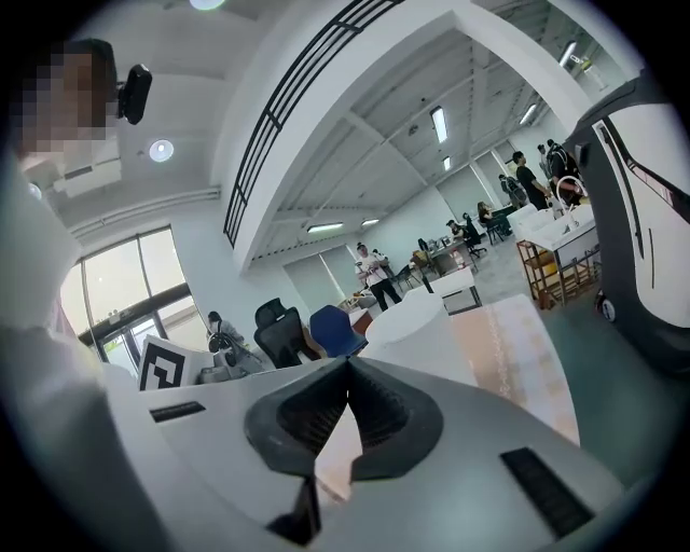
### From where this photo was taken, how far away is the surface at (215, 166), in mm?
2718 millimeters

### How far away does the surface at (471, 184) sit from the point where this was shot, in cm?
381.4 centimeters

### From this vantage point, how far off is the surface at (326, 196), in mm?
3103 millimeters

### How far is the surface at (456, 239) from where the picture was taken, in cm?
335.4 centimeters

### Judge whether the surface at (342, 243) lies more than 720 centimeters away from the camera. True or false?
false

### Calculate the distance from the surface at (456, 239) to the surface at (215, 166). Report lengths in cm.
589.7 centimeters

